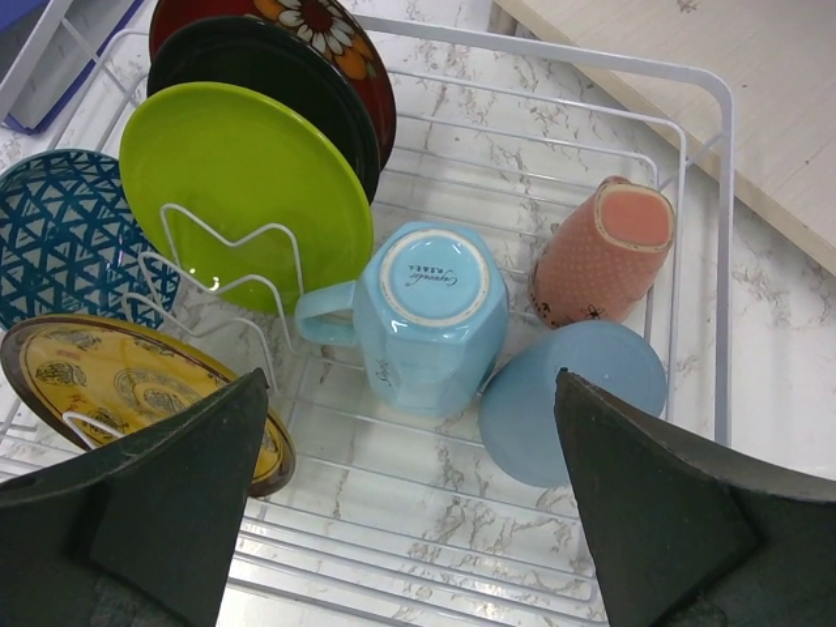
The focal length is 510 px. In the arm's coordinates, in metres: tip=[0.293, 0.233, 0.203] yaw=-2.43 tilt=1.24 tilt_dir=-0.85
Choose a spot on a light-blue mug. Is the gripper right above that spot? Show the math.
Light-blue mug: at (427, 301)
Where the gripper would land: (419, 456)
Gap right in the picture ≈ 0.006 m
Gap up in the picture ≈ 0.050 m
Picture right, in the arm's axes = (cos(yaw), sin(yaw)) = (cos(-2.43), sin(-2.43)) = (-0.757, -0.653)
Picture up, in the arm's axes = (-sin(yaw), cos(yaw)) = (0.653, -0.757)
Move = gap right × picture right + gap up × picture up = 0.006 × (-0.757, -0.653) + 0.050 × (0.653, -0.757) = (0.028, -0.042) m
Goal = tip + move = (0.293, 0.233) + (0.028, -0.042) = (0.321, 0.191) m
Distance to move = √(0.028² + (-0.042)²) = 0.050 m
Lined up (within 0.02 m)? 0.050 ≥ 0.02, so no
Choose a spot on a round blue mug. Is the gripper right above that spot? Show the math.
Round blue mug: at (610, 355)
Where the gripper would land: (419, 456)
Gap right in the picture ≈ 0.082 m
Gap up in the picture ≈ 0.026 m
Picture right, in the arm's axes = (cos(yaw), sin(yaw)) = (cos(-2.43), sin(-2.43)) = (-0.757, -0.653)
Picture up, in the arm's axes = (-sin(yaw), cos(yaw)) = (0.653, -0.757)
Move = gap right × picture right + gap up × picture up = 0.082 × (-0.757, -0.653) + 0.026 × (0.653, -0.757) = (-0.045, -0.073) m
Goal = tip + move = (0.293, 0.233) + (-0.045, -0.073) = (0.248, 0.160) m
Distance to move = √((-0.045)² + (-0.073)²) = 0.086 m
Lined up (within 0.02 m)? 0.086 ≥ 0.02, so no
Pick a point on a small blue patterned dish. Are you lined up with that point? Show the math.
Small blue patterned dish: at (73, 241)
Where the gripper would land: (419, 456)
Gap right in the picture ≈ -0.192 m
Gap up in the picture ≈ 0.108 m
Picture right, in the arm's axes = (cos(yaw), sin(yaw)) = (cos(-2.43), sin(-2.43)) = (-0.757, -0.653)
Picture up, in the arm's axes = (-sin(yaw), cos(yaw)) = (0.653, -0.757)
Move = gap right × picture right + gap up × picture up = -0.192 × (-0.757, -0.653) + 0.108 × (0.653, -0.757) = (0.216, 0.044) m
Goal = tip + move = (0.293, 0.233) + (0.216, 0.044) = (0.509, 0.277) m
Distance to move = √(0.216² + 0.044²) = 0.220 m
Lined up (within 0.02 m)? 0.220 ≥ 0.02, so no
